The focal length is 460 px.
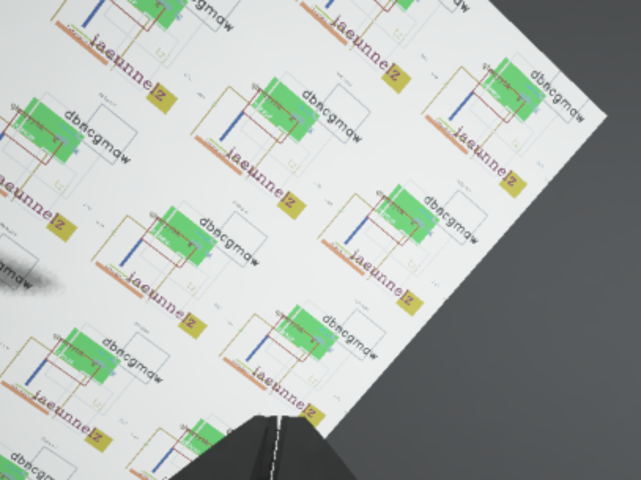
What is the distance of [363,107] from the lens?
0.19m

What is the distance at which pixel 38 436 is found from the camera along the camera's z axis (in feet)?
0.64

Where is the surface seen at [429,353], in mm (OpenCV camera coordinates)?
(47, 50, 204)

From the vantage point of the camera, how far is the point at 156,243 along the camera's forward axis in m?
0.19

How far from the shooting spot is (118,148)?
0.597 feet

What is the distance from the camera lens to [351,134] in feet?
0.62

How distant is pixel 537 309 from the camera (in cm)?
20.5

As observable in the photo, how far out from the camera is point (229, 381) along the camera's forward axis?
19.9cm

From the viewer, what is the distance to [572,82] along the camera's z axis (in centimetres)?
19.3

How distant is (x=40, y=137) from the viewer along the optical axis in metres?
0.18
